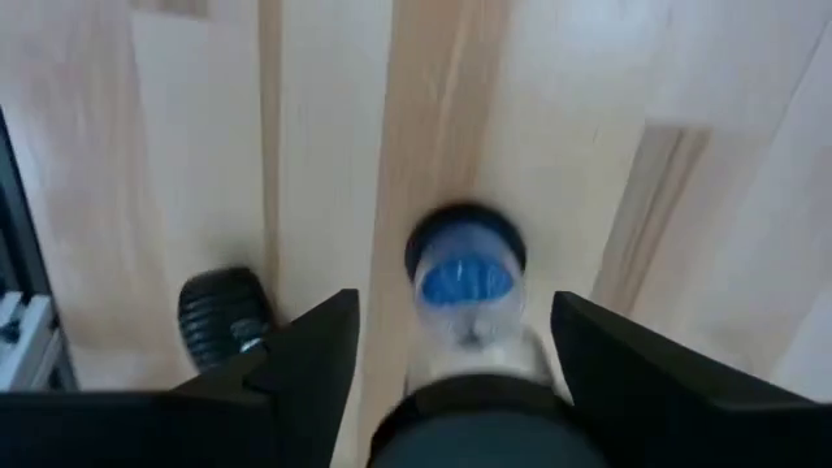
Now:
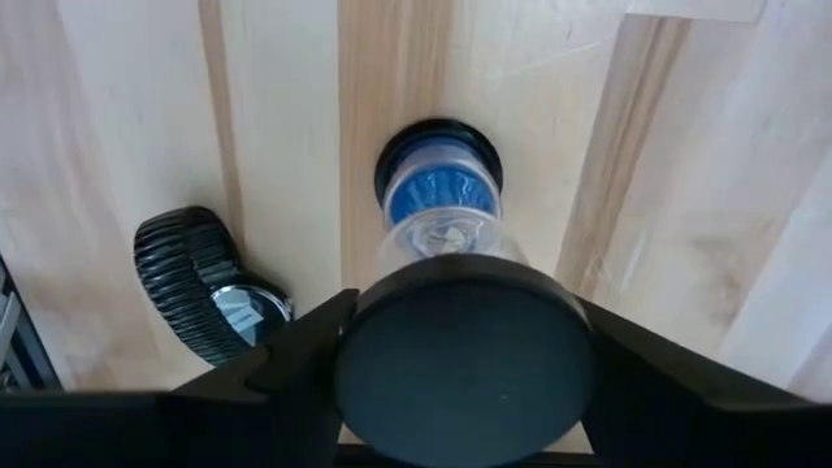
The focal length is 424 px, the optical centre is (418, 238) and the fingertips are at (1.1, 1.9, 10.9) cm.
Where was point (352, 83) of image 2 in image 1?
[392, 166]
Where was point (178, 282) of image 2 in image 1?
[214, 339]
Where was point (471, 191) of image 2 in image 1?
[497, 279]
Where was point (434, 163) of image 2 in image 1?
[465, 252]
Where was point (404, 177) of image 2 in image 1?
[436, 262]
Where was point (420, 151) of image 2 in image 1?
[452, 236]
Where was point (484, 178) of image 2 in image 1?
[510, 266]
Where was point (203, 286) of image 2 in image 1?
[236, 344]
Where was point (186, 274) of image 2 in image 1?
[222, 332]
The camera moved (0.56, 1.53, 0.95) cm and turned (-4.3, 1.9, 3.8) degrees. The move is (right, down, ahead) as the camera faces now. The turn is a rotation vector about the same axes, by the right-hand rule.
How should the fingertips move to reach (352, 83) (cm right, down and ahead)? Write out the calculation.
In image 1: (392, 166)
Lens distortion: small
Corrected for the turn = (392, 166) rotated by (4.3, -1.9, -3.8) degrees = (371, 135)
Disparity in y = 135 - 83 = 52 px
Pixels from centre = 135 - 238 = -103 px
Depth = (focal length × move down - pixels from centre × move ahead) / disparity = (424 × 1.53 - (-103) × 0.95) / 52 = (648.72 - (-97.85)) / 52 = 746.57 / 52 = 14.4 cm
Right of the camera = (x - centre x) × depth / focal length = (352 - 418) × 14.4 / 424 = -2.2 cm
Down from the camera = (y - centre y) × depth / focal length = (83 - 238) × 14.4 / 424 = -5.3 cm
Offset = (right, down, depth) - fingertips = (-2.2, -5.3, 14.4) - (1.1, 1.9, 10.9) = (-3.3, -7.2, 3.5) cm
Between the fingers? no
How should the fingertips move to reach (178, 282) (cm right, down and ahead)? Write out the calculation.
In image 1: (214, 339)
Lens distortion: small
Corrected for the turn = (214, 339) rotated by (4.3, -1.9, -3.8) degrees = (206, 321)
Disparity in y = 321 - 282 = 39 px
Pixels from centre = 321 - 238 = 83 px
Depth = (focal length × move down - pixels from centre × move ahead) / disparity = (424 × 1.53 - 83 × 0.95) / 39 = (648.72 - 78.85) / 39 = 569.87 / 39 = 14.6 cm
Right of the camera = (x - centre x) × depth / focal length = (178 - 418) × 14.6 / 424 = -8.3 cm
Down from the camera = (y - centre y) × depth / focal length = (282 - 238) × 14.6 / 424 = 1.5 cm
Offset = (right, down, depth) - fingertips = (-8.3, 1.5, 14.6) - (1.1, 1.9, 10.9) = (-9.4, -0.4, 3.7) cm
Between the fingers? no
